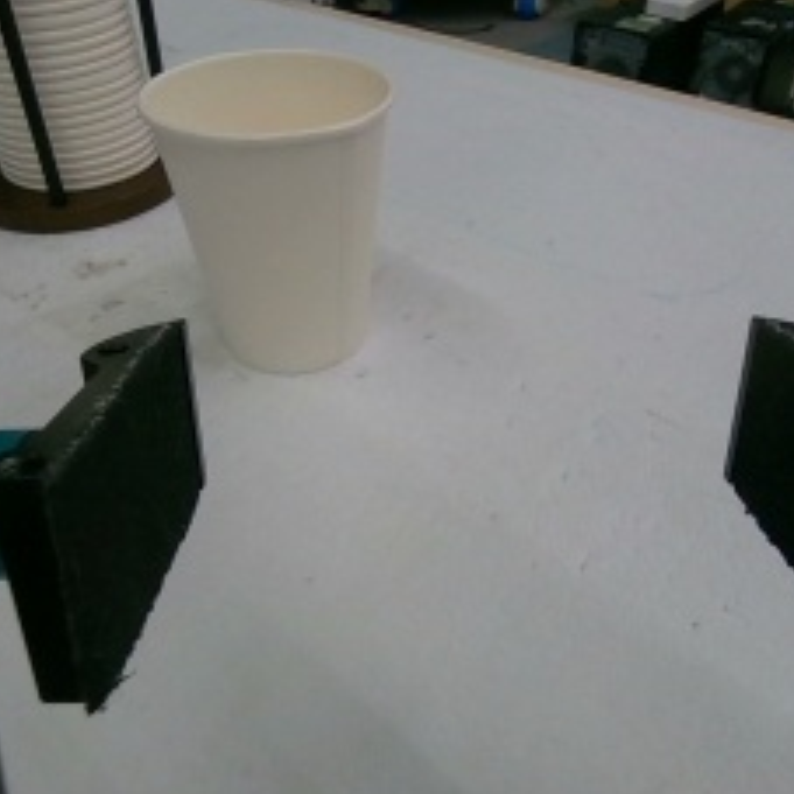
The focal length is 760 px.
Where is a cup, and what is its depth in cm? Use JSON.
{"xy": [239, 176], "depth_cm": 21.2}
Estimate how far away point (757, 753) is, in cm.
17.1
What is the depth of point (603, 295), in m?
0.306
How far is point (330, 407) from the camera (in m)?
0.257
